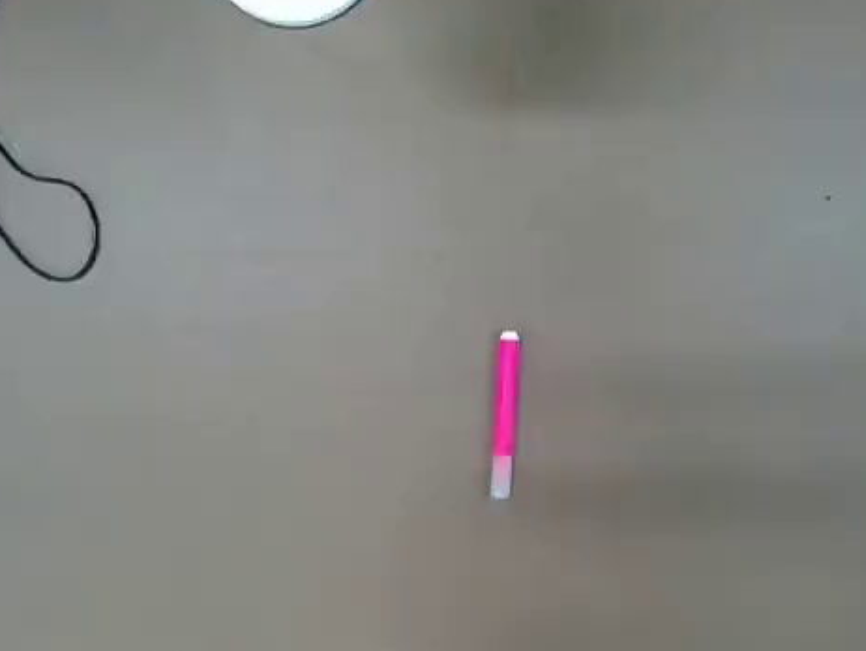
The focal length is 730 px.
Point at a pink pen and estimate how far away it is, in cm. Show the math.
Pixel: (508, 342)
Endpoints: (500, 498), (511, 331)
Size in pixels = √((511 − 500)² + (498 − 331)²) = 167 px
Physical size ≈ 13.4 cm
Depth = focal length × physical size / size in pixels = 730 × 13.4 / 167 = 58.6 cm
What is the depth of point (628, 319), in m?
0.570
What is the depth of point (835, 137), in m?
0.542
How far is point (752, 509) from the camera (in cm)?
59.9
